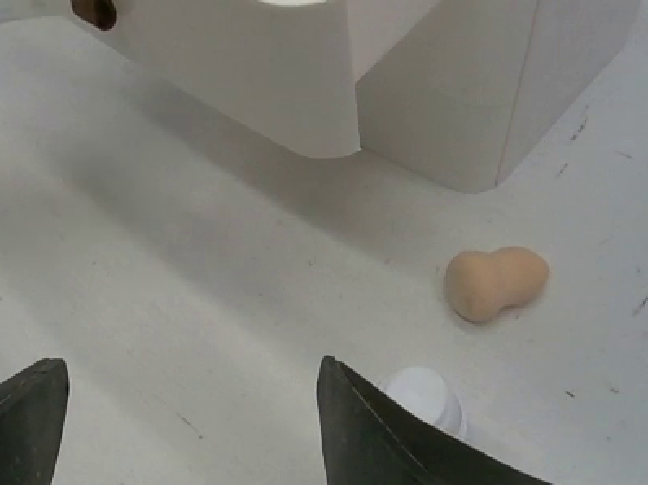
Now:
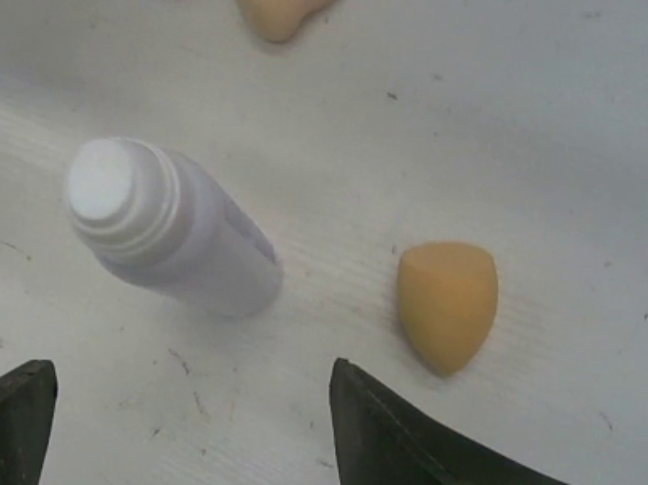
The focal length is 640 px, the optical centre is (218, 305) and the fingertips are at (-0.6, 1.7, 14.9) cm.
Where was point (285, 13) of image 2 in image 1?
[492, 301]
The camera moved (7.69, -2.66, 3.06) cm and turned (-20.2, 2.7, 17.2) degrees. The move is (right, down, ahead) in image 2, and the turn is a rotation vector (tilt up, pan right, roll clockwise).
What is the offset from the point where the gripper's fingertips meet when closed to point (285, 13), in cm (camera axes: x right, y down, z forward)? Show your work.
Same point in image 1: (492, 301)
Lens distortion: small
Corrected for the turn = (492, 301) rotated by (20.2, -2.7, -17.2) degrees = (430, -15)
Parallax in x = 430 - 285 = 145 px
Pixels from centre = 430 - 218 = 212 px
Depth = (focal length * move right - pixels from centre * move ahead) / parallax = (640 * 7.69 - 212 * 3.06) / 145 = (4921.6 - 648.72) / 145 = 4272.88 / 145 = 29.5 cm
Right of the camera = (x - centre x) * depth / focal length = (285 - 218) * 29.5 / 640 = 3.1 cm
Down from the camera = (y - centre y) * depth / focal length = (13 - 305) * 29.5 / 640 = -13.5 cm
From the fingertips = (right, down, depth) - fingertips = (3.1, -13.5, 29.5) - (-0.6, 1.7, 14.9) = (3.7, -15.2, 14.6) cm
If I closed now, would that point be between the fingertips? no
